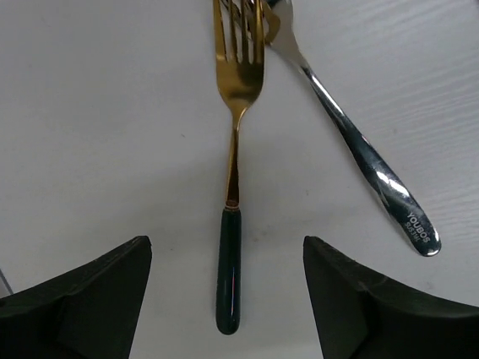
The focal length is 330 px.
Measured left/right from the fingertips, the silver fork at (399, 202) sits 9 cm to the right.
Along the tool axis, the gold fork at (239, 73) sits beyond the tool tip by 7 cm.
